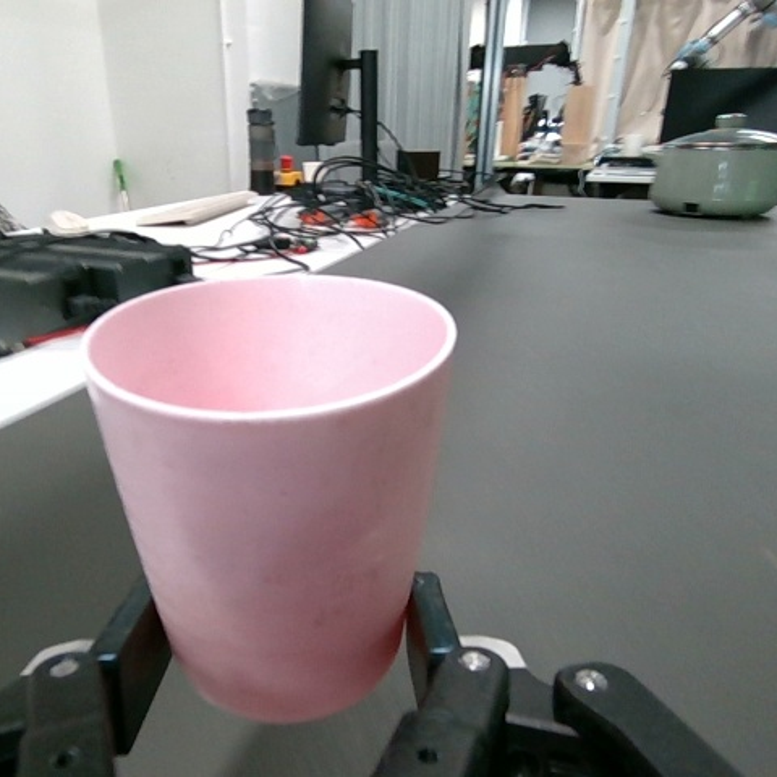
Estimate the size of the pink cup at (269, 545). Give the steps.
Real size: about 9.9 cm
Endpoints: (269, 279), (269, 721)
Size in pixels = 721 - 279 = 442 px
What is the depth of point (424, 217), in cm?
125.5
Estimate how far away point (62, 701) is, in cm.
10.3
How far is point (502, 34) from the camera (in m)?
1.593
